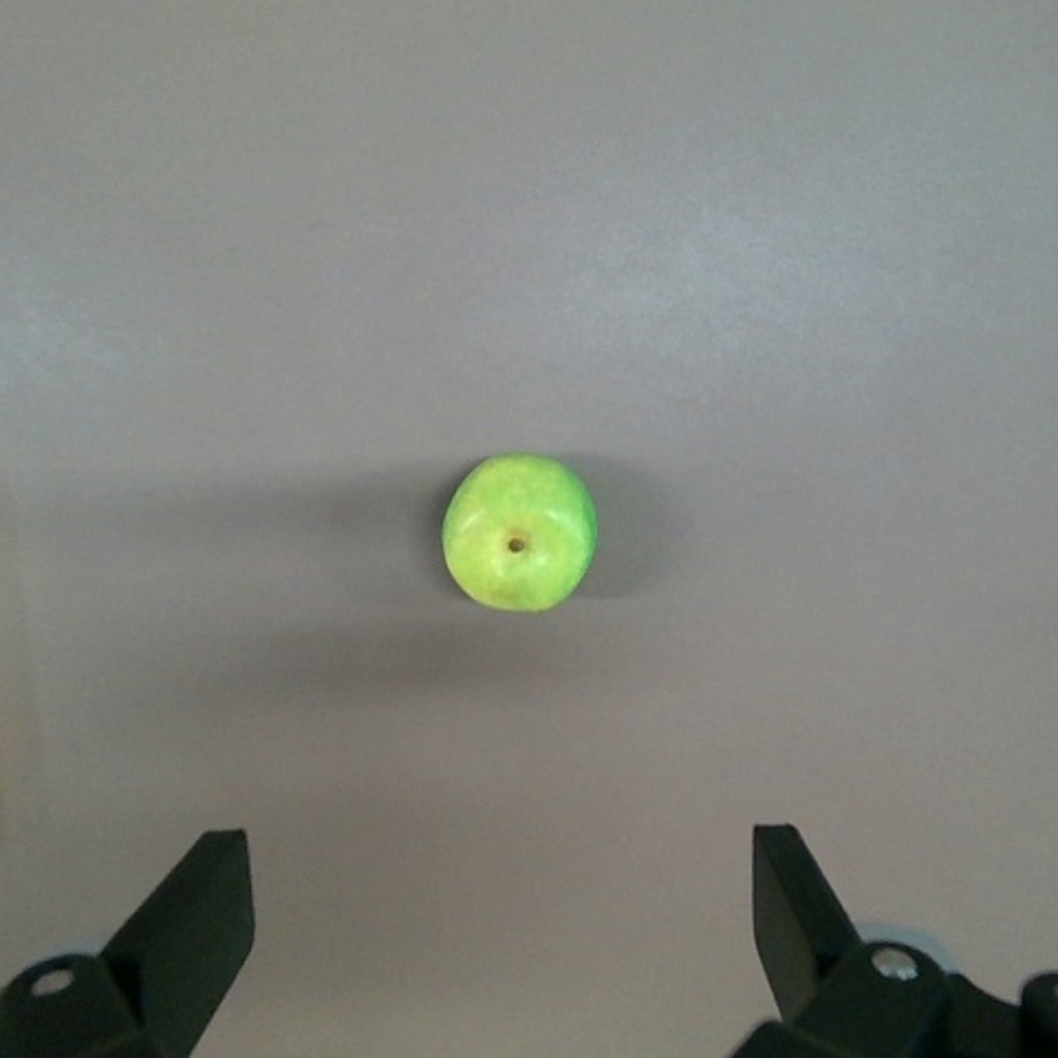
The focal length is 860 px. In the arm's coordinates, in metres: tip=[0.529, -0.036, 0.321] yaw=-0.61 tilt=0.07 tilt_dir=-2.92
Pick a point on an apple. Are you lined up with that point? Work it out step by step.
Apple: at (521, 516)
Spot straight below the gripper: (555, 566)
Error right in the picture: about -0.016 m
Error up in the picture: about 0.024 m
Picture right, in the arm's axes = (cos(yaw), sin(yaw)) = (cos(-0.61), sin(-0.61)) = (0.820, -0.573)
Picture up, in the arm's axes = (-sin(yaw), cos(yaw)) = (0.573, 0.820)
Move = error right * picture right + error up * picture up = -0.016 * (0.820, -0.573) + 0.024 * (0.573, 0.820) = (0.001, 0.029) m
New position = tip + move = (0.529, -0.036) + (0.001, 0.029) = (0.530, -0.007) m
Distance to move = sqrt(0.001^2 + 0.029^2) = 0.029 m
Lined up (within 0.02 m)? 0.029 >= 0.02, so no
